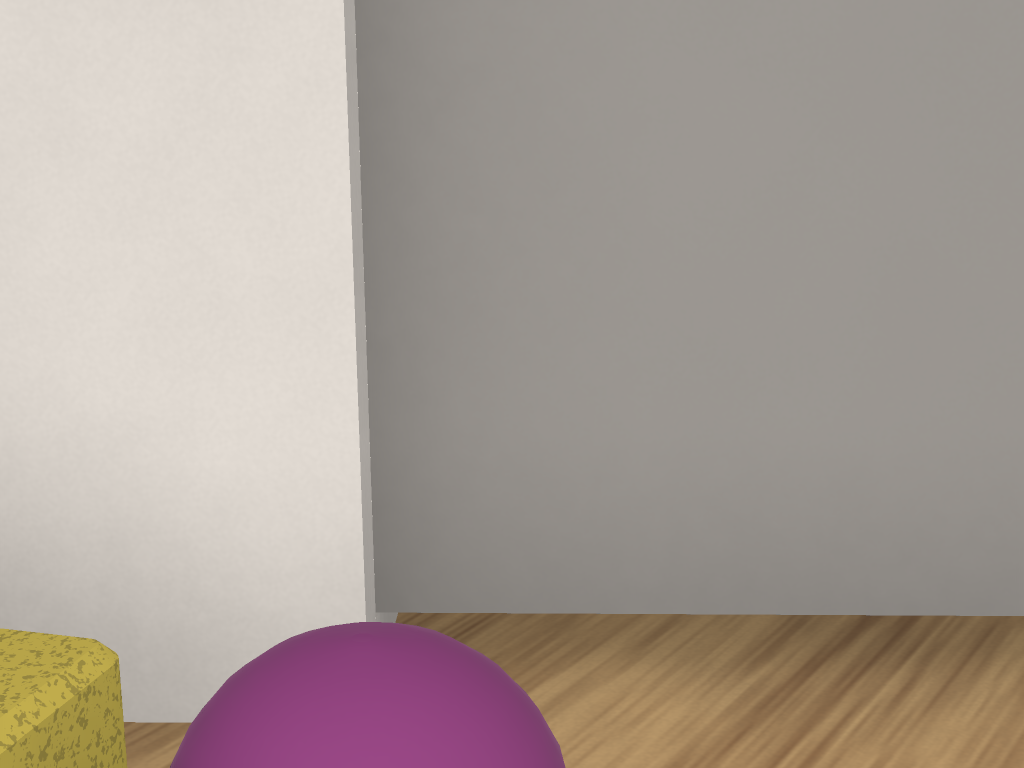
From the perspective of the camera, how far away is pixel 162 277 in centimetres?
19.9

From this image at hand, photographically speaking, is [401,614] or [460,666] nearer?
[460,666]

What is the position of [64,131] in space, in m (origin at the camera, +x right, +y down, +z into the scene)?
(-0.057, -0.032, 0.195)

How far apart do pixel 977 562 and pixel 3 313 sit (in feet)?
0.458

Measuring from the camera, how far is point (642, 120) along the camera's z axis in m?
0.208

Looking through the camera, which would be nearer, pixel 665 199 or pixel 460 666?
pixel 460 666

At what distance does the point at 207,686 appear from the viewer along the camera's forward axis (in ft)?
0.697

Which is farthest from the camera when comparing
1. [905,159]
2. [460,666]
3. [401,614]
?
[401,614]

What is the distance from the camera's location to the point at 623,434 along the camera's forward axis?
8.61 inches

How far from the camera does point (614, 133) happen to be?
20.8 cm

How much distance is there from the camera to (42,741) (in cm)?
15.4

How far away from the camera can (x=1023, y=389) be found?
8.45 inches

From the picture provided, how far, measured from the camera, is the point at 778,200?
0.210 metres

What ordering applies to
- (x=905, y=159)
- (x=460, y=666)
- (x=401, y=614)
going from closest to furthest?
(x=460, y=666)
(x=905, y=159)
(x=401, y=614)

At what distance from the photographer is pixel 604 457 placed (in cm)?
22.0

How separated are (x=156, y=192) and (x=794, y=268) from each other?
3.40 inches

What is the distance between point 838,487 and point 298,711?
108 mm

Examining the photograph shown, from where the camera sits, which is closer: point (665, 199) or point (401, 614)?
point (665, 199)

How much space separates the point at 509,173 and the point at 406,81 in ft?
0.061

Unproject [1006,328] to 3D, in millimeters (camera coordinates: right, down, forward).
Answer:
(69, -8, 213)

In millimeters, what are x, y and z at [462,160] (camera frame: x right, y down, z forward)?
(-7, -31, 210)

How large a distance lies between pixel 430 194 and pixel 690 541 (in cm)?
6.2

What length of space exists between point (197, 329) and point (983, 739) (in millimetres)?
118
